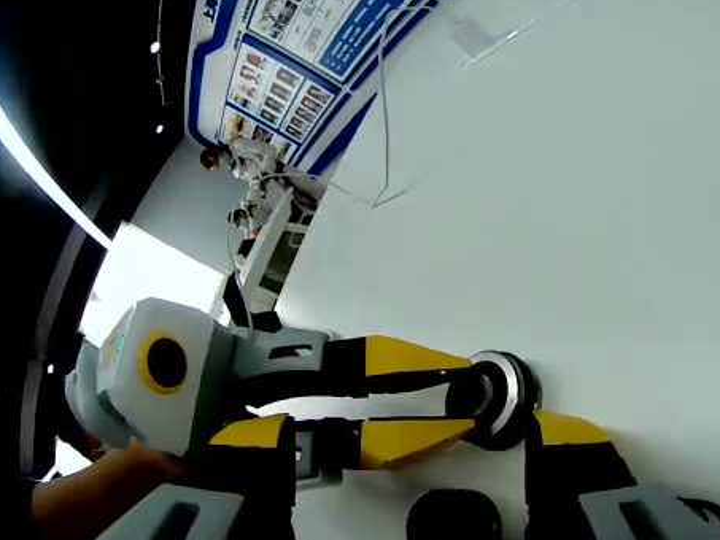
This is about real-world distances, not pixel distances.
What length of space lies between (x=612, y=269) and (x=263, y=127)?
3714 mm

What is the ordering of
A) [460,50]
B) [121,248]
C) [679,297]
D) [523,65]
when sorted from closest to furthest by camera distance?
1. [679,297]
2. [523,65]
3. [460,50]
4. [121,248]

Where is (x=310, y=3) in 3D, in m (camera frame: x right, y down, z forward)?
(-0.433, -1.865, 1.828)

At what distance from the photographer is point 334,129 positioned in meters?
3.013

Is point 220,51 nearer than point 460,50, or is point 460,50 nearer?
point 460,50

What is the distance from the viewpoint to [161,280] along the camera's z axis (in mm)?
3768

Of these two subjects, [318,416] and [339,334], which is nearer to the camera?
[318,416]

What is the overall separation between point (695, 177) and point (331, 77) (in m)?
2.845

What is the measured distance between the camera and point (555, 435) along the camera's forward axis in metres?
0.078

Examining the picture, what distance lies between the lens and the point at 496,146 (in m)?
0.234

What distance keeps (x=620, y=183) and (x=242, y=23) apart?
3.013 meters

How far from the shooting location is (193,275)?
395.6 centimetres

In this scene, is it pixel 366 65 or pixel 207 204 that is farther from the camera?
pixel 207 204

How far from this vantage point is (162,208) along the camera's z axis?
12.684 feet

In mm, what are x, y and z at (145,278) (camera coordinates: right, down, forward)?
(-2760, 129, 3680)

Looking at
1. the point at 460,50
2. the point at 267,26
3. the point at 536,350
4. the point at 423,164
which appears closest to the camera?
the point at 536,350

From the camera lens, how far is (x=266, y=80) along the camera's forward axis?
2.654 metres

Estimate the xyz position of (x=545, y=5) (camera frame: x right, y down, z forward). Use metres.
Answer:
(0.209, -0.322, 0.264)

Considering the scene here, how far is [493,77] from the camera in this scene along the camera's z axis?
11.64 inches

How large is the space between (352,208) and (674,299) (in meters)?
0.456

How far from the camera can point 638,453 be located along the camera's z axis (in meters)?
0.071

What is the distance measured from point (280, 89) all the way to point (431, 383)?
125.38 inches

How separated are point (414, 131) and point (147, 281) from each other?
430.8 cm
